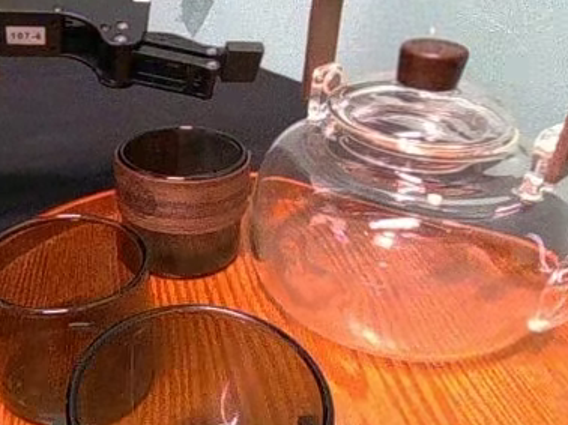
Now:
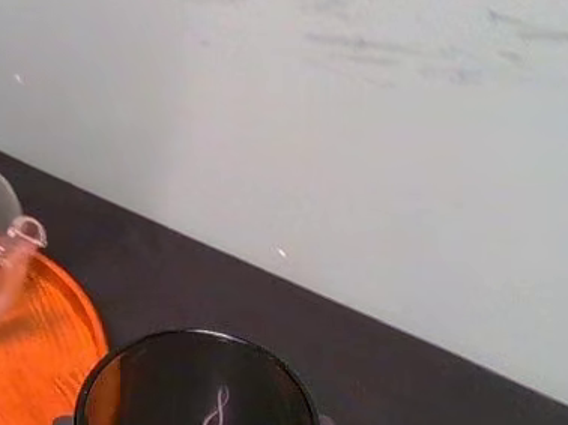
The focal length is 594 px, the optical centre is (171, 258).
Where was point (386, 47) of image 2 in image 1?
out of view
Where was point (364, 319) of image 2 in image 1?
out of view
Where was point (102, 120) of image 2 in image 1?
[565, 81]
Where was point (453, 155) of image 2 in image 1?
out of view
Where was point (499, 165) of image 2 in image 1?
out of view
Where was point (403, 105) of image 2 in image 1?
out of view
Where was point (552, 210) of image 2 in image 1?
out of view
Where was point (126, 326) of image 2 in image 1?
out of view
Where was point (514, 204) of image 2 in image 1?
out of view
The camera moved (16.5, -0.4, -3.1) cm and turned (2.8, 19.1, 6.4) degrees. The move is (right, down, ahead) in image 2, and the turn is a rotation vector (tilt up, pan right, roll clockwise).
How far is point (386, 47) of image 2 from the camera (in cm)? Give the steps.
Same point in image 1: out of view, so can't triangulate
Depth: about 33.0 cm
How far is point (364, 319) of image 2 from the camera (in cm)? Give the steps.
Same point in image 1: out of view, so can't triangulate
Depth: about 38.1 cm
